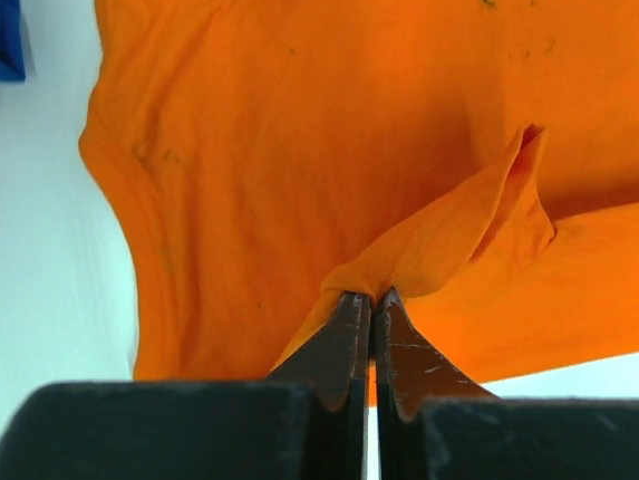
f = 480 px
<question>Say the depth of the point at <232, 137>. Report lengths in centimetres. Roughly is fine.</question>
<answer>26 centimetres.</answer>
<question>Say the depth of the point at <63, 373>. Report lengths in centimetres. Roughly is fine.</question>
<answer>29 centimetres.</answer>
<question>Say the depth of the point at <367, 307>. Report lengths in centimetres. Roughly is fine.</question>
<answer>12 centimetres.</answer>
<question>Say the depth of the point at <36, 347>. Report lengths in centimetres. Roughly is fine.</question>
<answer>28 centimetres.</answer>
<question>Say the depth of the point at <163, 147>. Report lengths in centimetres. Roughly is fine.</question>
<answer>26 centimetres.</answer>
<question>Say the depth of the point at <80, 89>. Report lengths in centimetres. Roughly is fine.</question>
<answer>26 centimetres.</answer>
